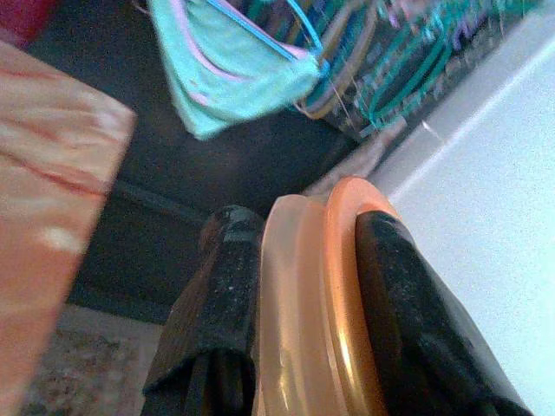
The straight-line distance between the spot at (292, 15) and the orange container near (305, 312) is 465 mm.
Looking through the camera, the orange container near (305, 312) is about 74 mm away.
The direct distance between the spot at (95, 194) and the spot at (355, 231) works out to 200 mm.
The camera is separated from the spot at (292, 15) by 451 mm.
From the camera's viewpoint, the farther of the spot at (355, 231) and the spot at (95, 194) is the spot at (95, 194).
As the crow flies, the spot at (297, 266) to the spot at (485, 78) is 715 mm.
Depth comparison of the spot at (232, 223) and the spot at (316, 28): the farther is the spot at (316, 28).
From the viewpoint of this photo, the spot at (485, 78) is 639 mm away.
